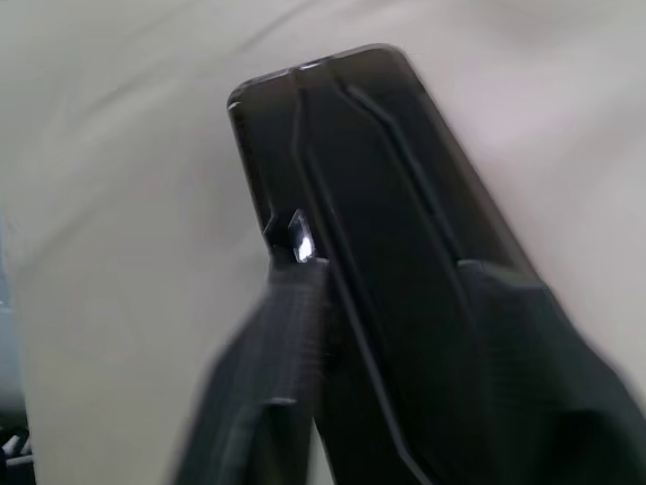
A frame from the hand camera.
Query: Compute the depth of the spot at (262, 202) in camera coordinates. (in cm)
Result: approx. 12.0 cm
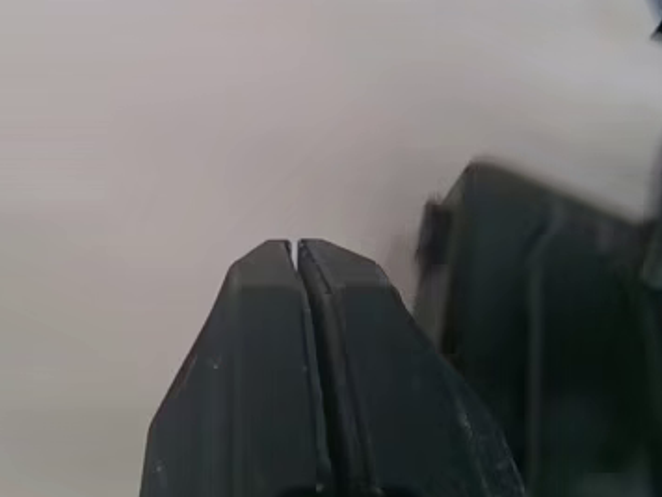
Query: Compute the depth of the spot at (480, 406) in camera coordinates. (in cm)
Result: approx. 7.1 cm
